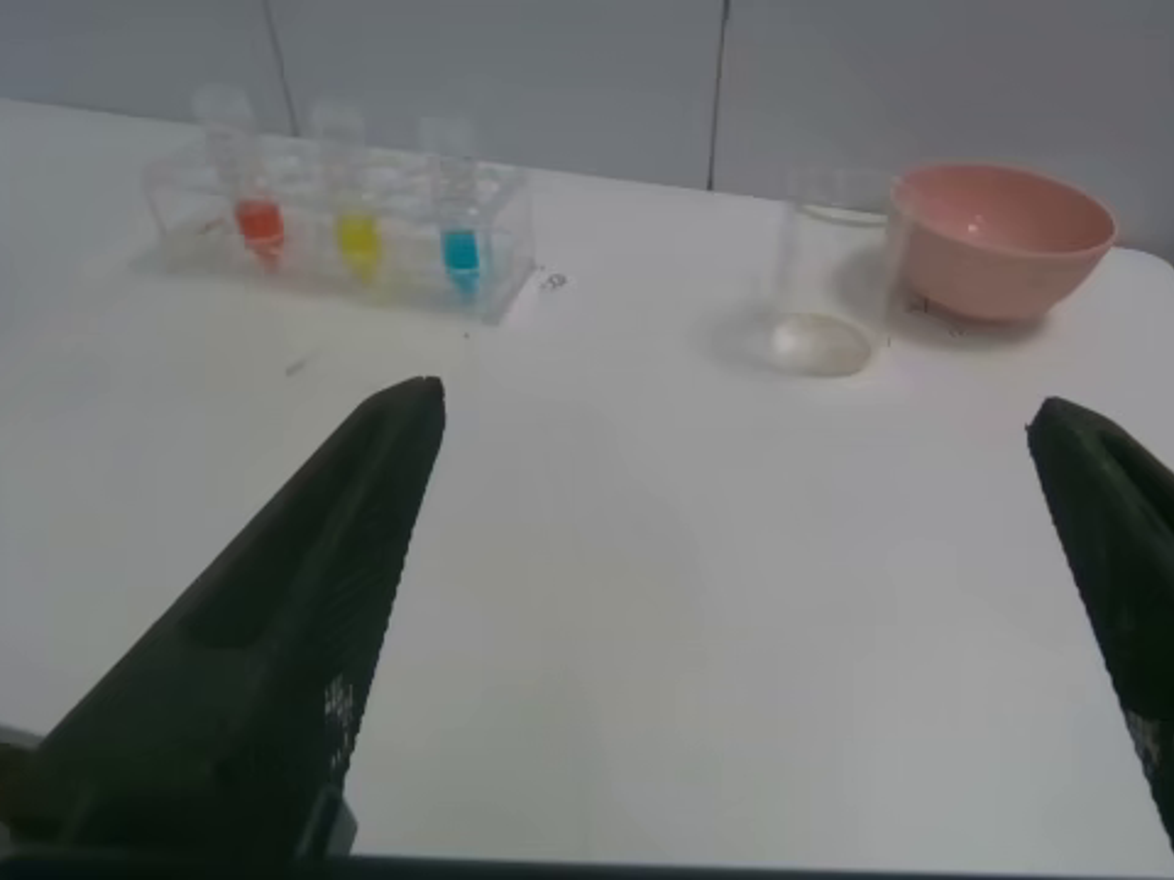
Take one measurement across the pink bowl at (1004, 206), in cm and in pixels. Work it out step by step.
Actual size ≈ 12.9 cm
Edge pixels: (888, 228), (1101, 259)
Apparent size = √((1101 − 888)² + (259 − 228)²) = 215 px
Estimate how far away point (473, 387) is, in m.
0.48
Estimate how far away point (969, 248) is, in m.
0.48
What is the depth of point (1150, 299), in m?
0.59
